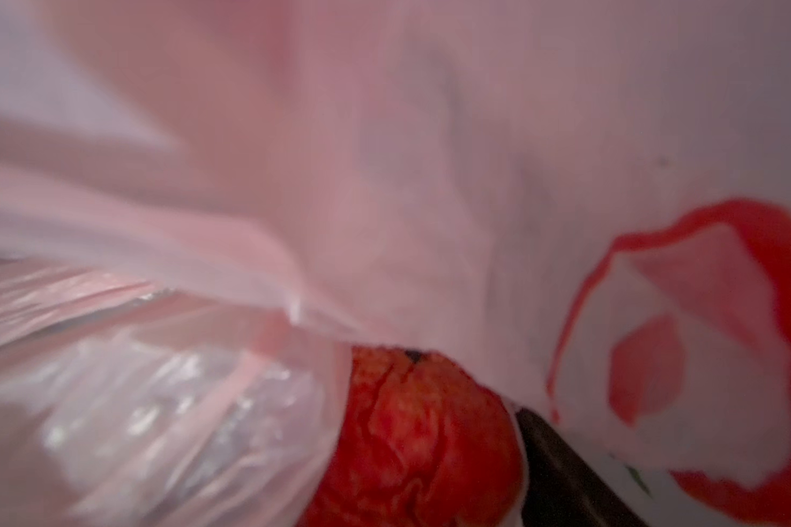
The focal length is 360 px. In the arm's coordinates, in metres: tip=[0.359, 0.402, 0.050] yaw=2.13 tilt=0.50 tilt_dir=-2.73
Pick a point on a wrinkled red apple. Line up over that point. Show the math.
Wrinkled red apple: at (419, 451)
Going straight down, the gripper lands at: (388, 424)
Gap right in the picture ≈ 0.004 m
Gap up in the picture ≈ 0.005 m (measured parallel to the ground, though from here the point appears below the landing spot)
Picture right, in the arm's axes = (cos(yaw), sin(yaw)) = (cos(2.13), sin(2.13)) = (-0.531, 0.848)
Picture up, in the arm's axes = (-sin(yaw), cos(yaw)) = (-0.848, -0.531)
Move = gap right × picture right + gap up × picture up = 0.004 × (-0.531, 0.848) + 0.005 × (-0.848, -0.531) = (-0.006, 0.001) m
New position = tip + move = (0.359, 0.402) + (-0.006, 0.001) = (0.353, 0.403) m
Distance to move = √((-0.006)² + 0.001²) = 0.006 m
Lined up before moving (within 0.02 m)? 0.006 < 0.02, so yes
